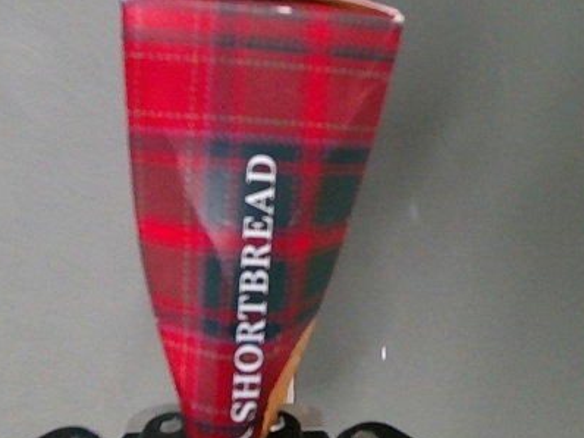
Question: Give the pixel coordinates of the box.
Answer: <254, 215>

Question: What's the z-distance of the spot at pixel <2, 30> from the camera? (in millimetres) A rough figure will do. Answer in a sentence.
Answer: It's about 236 mm away.

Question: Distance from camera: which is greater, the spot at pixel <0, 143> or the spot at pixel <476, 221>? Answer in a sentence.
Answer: The farther one is the spot at pixel <476, 221>.

